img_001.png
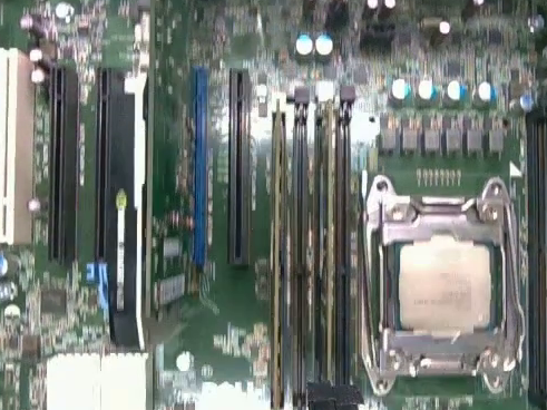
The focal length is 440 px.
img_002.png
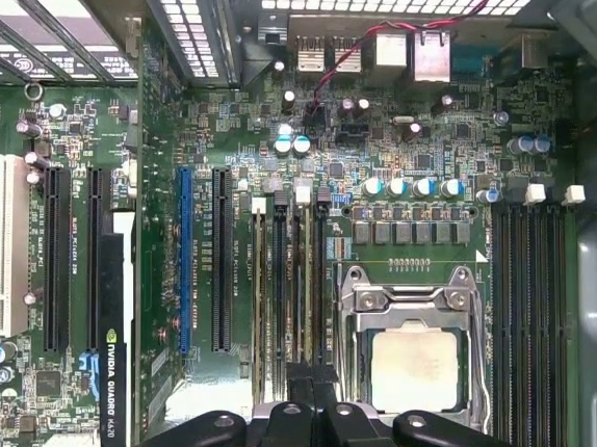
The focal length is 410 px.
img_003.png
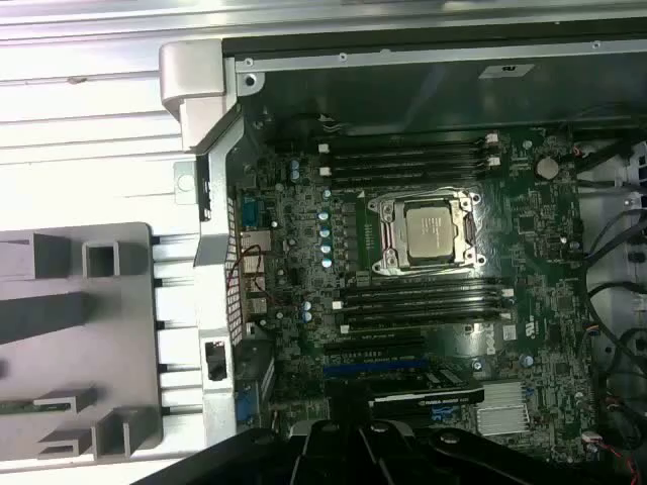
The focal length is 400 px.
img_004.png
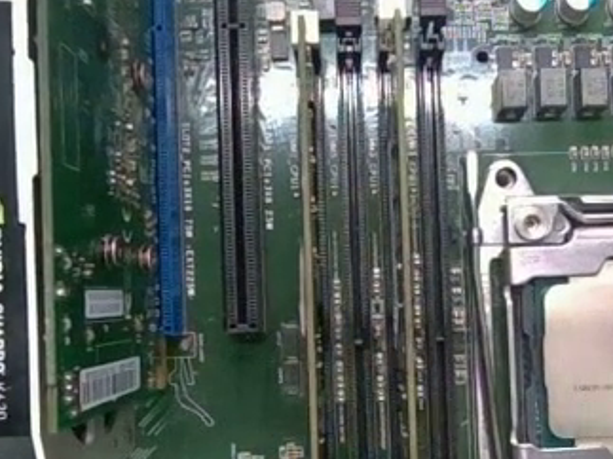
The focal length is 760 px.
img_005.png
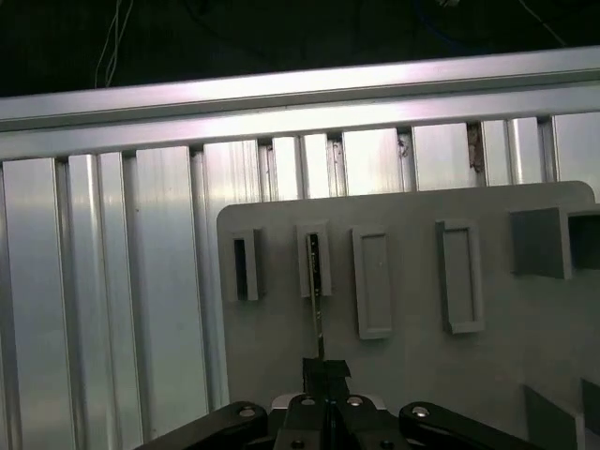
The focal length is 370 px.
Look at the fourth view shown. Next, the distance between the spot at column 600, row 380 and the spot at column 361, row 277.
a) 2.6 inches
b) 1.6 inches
a
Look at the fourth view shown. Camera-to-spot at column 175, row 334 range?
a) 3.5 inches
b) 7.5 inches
b
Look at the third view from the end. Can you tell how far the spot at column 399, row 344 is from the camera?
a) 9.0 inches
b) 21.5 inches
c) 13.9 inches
c
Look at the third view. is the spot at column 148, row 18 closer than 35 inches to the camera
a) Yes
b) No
a
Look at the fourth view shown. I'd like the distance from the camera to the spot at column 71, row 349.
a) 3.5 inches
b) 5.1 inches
b
